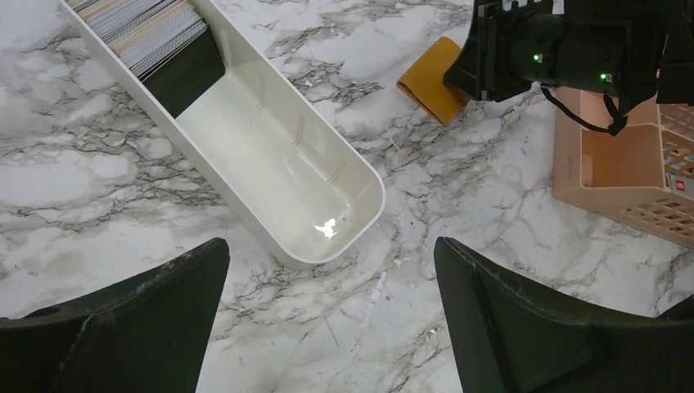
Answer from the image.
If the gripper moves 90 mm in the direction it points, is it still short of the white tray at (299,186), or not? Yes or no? yes
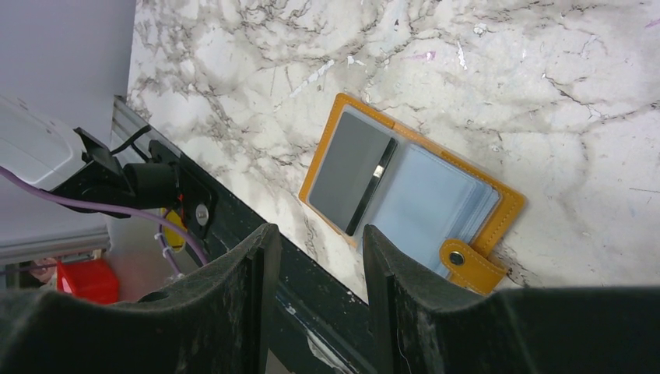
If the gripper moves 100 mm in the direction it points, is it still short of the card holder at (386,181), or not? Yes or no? no
